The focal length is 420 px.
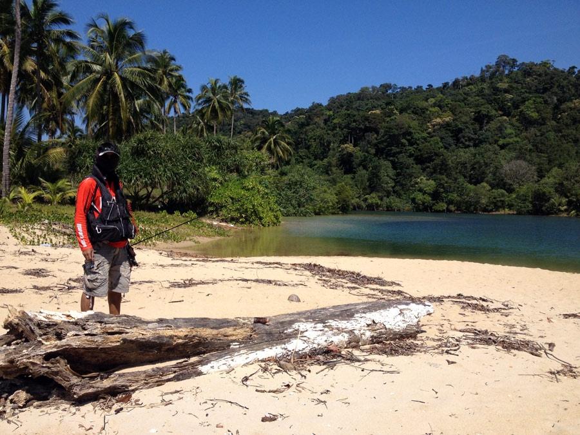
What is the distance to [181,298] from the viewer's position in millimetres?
6062

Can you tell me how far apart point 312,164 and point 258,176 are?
4482cm

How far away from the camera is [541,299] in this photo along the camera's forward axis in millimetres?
7715

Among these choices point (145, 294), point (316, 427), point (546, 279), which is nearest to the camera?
point (316, 427)

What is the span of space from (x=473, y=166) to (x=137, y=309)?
227 ft

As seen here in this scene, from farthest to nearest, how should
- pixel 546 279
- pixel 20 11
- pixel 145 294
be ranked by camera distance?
pixel 20 11
pixel 546 279
pixel 145 294

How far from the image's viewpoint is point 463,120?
7612 centimetres

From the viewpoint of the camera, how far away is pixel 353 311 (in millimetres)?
4355

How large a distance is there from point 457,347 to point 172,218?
18.9 metres

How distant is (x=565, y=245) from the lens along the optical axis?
19.2 metres

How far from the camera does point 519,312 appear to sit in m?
6.50

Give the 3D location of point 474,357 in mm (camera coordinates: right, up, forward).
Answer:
(1791, -1363, 4098)

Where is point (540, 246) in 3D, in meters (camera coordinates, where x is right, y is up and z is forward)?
(11.18, -1.29, 18.86)

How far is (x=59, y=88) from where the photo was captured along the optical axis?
87.0 feet

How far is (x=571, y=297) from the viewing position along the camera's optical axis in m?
8.03

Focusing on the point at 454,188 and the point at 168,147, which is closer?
the point at 168,147

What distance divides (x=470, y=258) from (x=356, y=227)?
47.0ft

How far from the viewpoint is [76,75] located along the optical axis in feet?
78.8

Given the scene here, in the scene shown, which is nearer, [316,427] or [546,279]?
[316,427]

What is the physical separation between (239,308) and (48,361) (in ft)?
9.91

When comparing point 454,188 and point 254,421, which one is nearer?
point 254,421

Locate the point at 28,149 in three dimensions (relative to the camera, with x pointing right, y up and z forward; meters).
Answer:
(-13.35, 3.46, 21.58)

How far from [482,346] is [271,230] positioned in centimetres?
2080
